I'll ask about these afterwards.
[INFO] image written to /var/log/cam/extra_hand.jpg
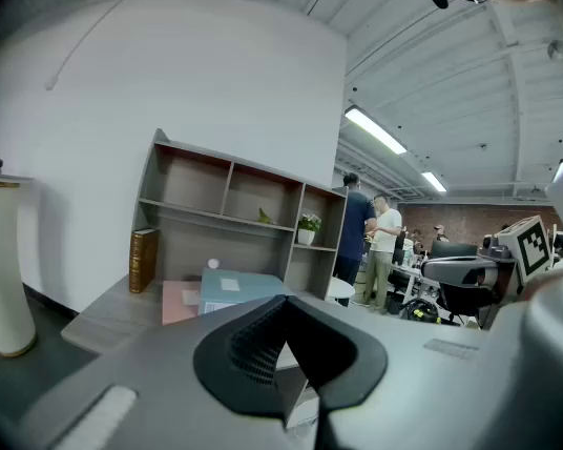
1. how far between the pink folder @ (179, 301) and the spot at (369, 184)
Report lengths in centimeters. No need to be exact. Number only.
471
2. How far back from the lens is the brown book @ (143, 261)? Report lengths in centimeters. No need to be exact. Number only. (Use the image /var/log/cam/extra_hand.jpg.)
46
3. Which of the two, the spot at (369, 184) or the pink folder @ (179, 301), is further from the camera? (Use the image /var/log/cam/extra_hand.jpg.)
spot at (369, 184)
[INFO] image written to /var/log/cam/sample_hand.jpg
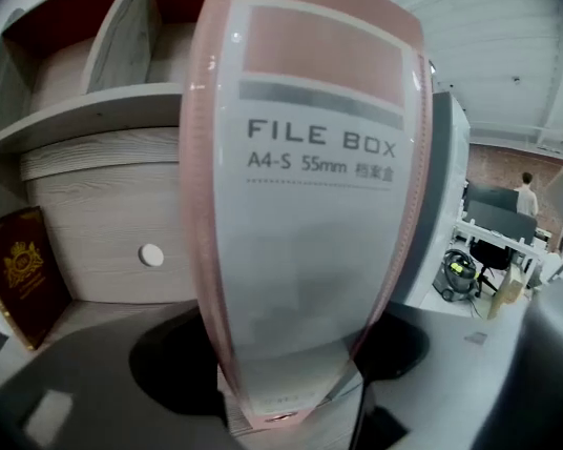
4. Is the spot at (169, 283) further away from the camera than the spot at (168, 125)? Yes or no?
Yes
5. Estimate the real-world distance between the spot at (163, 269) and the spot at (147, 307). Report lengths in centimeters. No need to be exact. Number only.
11
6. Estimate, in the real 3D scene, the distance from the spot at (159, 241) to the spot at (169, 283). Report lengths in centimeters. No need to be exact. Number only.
9
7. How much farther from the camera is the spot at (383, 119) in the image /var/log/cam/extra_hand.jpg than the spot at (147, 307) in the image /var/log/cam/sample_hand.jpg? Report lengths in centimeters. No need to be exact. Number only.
161
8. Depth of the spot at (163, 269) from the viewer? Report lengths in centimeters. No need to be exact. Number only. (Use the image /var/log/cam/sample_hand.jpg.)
26
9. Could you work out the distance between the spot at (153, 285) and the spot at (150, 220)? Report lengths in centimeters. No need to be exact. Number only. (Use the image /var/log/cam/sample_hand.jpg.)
14
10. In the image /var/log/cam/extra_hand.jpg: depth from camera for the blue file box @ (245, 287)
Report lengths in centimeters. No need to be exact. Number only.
51
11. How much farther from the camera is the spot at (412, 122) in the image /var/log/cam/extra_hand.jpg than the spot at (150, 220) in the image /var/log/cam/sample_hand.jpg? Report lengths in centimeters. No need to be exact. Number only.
146
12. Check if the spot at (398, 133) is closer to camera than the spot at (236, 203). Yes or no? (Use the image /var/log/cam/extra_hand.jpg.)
No
